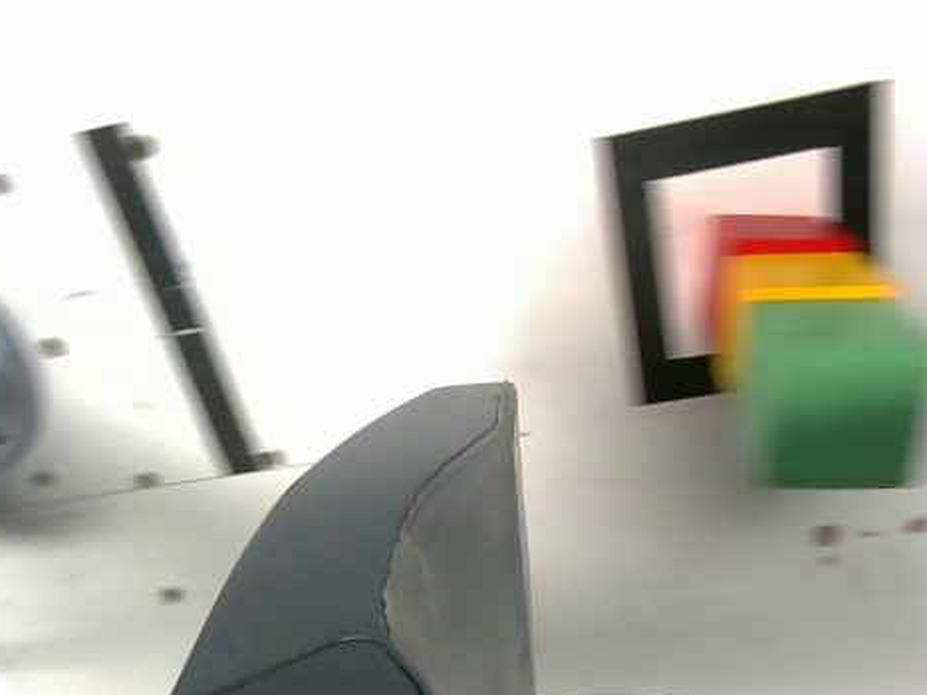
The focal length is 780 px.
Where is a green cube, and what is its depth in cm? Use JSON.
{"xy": [842, 372], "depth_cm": 18.5}
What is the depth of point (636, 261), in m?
0.30
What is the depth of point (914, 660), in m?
0.38
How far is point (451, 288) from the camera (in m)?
0.31
